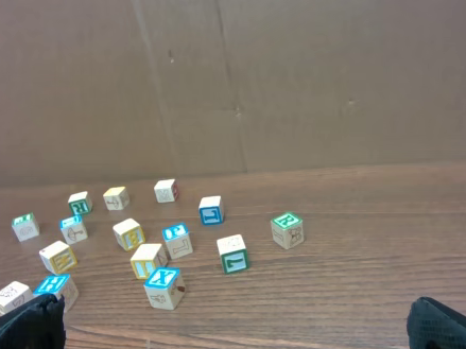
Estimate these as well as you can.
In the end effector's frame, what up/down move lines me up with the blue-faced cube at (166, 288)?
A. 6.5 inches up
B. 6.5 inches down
B.
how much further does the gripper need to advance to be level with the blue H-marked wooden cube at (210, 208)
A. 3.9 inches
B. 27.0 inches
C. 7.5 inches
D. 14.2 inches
D.
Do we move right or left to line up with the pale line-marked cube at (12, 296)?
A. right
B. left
B.
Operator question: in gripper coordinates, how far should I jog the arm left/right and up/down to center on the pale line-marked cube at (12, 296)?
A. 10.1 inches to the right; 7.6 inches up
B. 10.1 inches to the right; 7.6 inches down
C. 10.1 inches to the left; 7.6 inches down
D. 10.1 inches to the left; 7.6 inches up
C.
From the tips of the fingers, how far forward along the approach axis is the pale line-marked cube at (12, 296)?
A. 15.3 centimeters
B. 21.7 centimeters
B.
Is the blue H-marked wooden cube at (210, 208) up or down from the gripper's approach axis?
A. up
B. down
B.
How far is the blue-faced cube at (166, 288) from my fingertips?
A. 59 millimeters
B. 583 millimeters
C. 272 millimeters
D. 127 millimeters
C.
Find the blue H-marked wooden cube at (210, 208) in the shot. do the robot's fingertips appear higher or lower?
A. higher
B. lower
B.
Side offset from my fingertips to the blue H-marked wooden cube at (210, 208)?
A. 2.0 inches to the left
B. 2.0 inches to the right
A.
